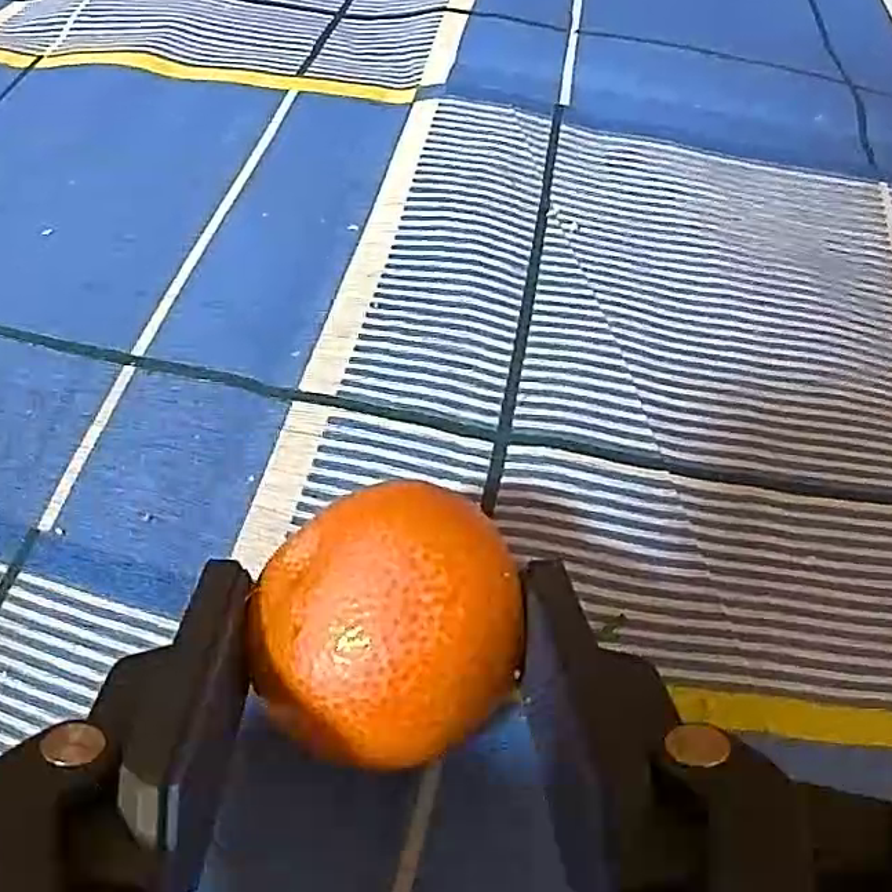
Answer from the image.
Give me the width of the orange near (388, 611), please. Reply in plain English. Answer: The real-world width of the orange near (388, 611) is close to 3.8 cm.
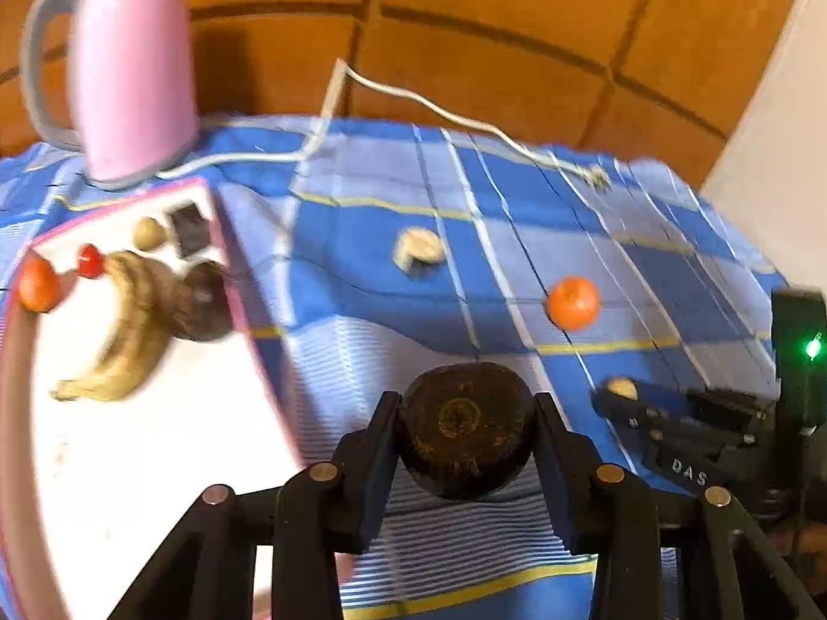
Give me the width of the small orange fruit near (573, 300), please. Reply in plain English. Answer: The real-world width of the small orange fruit near (573, 300) is close to 4.0 cm.
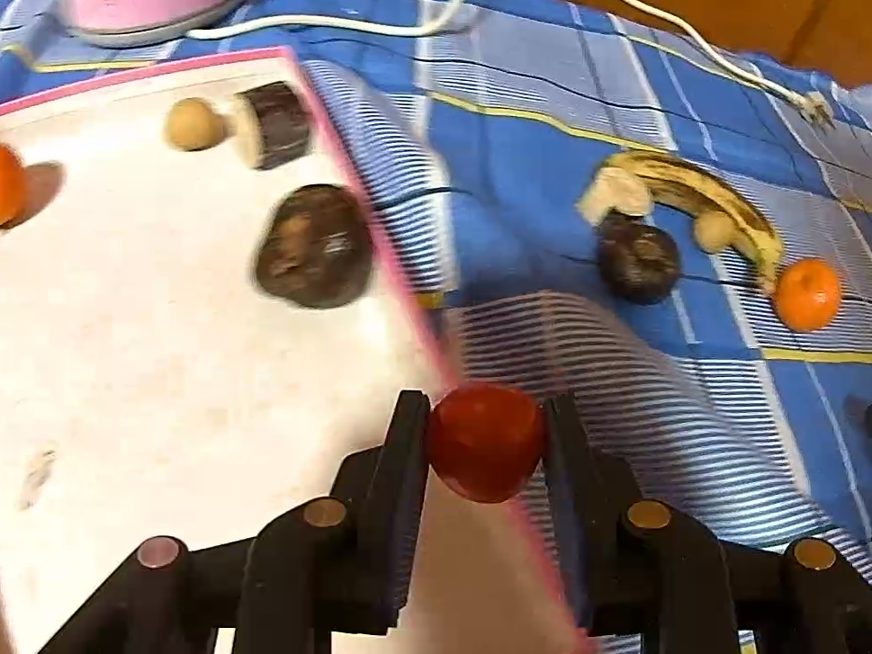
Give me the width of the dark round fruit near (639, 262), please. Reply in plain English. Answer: The real-world width of the dark round fruit near (639, 262) is close to 4.1 cm.
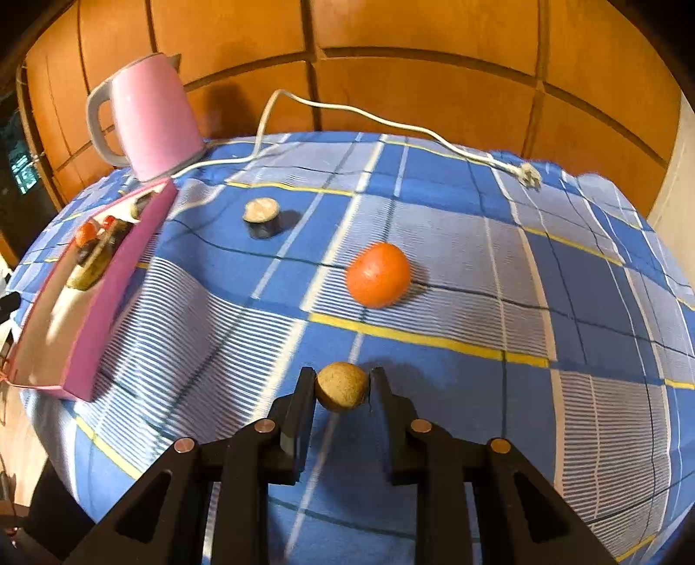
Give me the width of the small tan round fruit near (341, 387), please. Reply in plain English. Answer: The real-world width of the small tan round fruit near (341, 387) is close to 2.1 cm.
